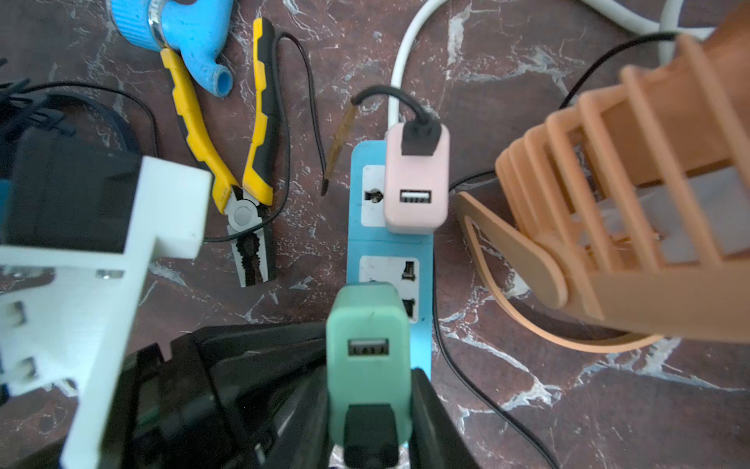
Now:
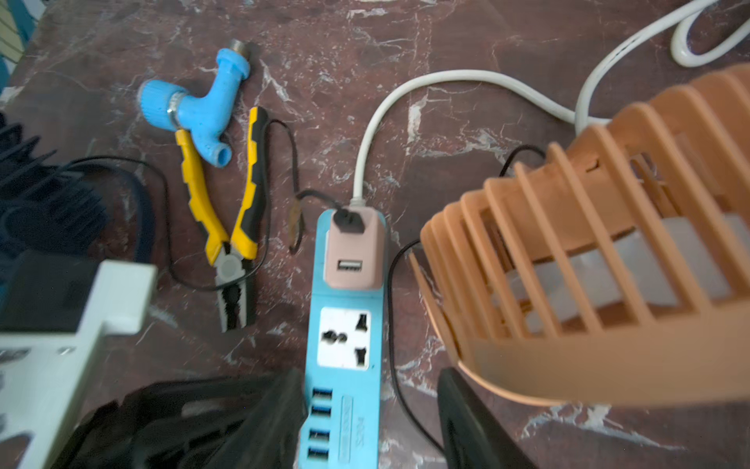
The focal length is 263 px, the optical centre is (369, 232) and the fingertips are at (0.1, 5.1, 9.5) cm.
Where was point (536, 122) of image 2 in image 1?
[602, 37]
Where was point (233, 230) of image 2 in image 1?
[244, 172]
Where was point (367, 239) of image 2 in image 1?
[437, 163]
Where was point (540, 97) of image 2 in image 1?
[611, 4]
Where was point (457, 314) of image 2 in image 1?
[563, 245]
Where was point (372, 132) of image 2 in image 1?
[407, 50]
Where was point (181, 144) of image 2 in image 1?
[169, 67]
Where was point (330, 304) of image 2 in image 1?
[371, 251]
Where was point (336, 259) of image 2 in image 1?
[398, 189]
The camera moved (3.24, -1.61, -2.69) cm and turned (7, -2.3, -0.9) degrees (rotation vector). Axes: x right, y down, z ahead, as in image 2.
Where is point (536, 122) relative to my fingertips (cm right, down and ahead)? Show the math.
Same point in image 1: (602, 37)
Lens distortion: small
Without the rotation = (602, 37) rotated by (-7, 2.3, 0.9) degrees = (605, 81)
Shift in x = 605 - 536 = 69 px
Pixels from centre = 605 - 369 = 236 px
Depth = (focal length * move right - pixels from centre * move ahead) / shift = (263 * 3.24 - 236 * (-2.69)) / 69 = (852.12 - (-634.84)) / 69 = 1486.96 / 69 = 21.6 cm
Right of the camera ≈ 13.7 cm
Down from the camera ≈ -8.4 cm
Offset = (right, down, depth) - fingertips = (13.7, -8.4, 21.6) - (0.1, 5.1, 9.5) = (13.6, -13.5, 12.1) cm
Would the fingertips close on that exact spot? no
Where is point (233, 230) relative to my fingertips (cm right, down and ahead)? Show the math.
Same point in image 1: (244, 172)
Lens distortion: small
Without the rotation = (244, 172) rotated by (-7, 2.3, 0.9) degrees = (260, 204)
Shift in x = 260 - 233 = 27 px
Pixels from centre = 260 - 369 = -109 px
Depth = (focal length * move right - pixels from centre * move ahead) / shift = (263 * 3.24 - (-109) * (-2.69)) / 27 = (852.12 - 293.21) / 27 = 558.91 / 27 = 20.7 cm
Right of the camera = (x - centre x) * depth / focal length = (233 - 369) * 20.7 / 263 = -10.7 cm
Down from the camera = (y - centre y) * depth / focal length = (230 - 232) * 20.7 / 263 = -0.2 cm
Offset = (right, down, depth) - fingertips = (-10.7, -0.2, 20.7) - (0.1, 5.1, 9.5) = (-10.8, -5.3, 11.2) cm
Would the fingertips close on that exact spot? no
